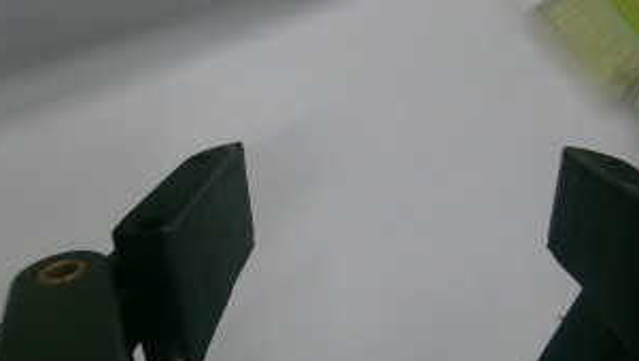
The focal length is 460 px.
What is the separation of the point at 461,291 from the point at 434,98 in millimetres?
114

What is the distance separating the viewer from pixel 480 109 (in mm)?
278

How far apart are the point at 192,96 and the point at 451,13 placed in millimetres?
195

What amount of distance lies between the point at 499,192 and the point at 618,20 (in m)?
0.193

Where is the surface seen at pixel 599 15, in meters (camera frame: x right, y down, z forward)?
(0.223, -0.131, 0.344)

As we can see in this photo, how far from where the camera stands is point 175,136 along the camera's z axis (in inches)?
7.74

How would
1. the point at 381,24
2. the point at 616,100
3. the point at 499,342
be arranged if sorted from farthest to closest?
the point at 616,100 > the point at 381,24 > the point at 499,342

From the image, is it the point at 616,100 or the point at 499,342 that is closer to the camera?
the point at 499,342

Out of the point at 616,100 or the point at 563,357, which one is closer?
the point at 563,357

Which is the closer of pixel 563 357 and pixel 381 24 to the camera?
pixel 563 357

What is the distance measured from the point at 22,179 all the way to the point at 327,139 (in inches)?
4.76

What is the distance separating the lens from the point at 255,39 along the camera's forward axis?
23.6 cm

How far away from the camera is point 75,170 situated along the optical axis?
0.580 ft

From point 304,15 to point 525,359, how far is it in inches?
8.29

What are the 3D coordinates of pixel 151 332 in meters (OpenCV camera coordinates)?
(-0.028, 0.026, 0.082)

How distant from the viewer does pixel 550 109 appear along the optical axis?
307 millimetres

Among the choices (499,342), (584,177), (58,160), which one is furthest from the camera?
(499,342)

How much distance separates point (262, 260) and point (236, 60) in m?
0.099

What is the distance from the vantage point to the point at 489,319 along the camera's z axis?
210 mm

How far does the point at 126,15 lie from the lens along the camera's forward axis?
0.704ft

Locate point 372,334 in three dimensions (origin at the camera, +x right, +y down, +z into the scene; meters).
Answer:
(0.022, 0.063, 0.188)

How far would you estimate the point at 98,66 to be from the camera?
0.652 feet

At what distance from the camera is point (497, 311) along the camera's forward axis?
8.46 inches
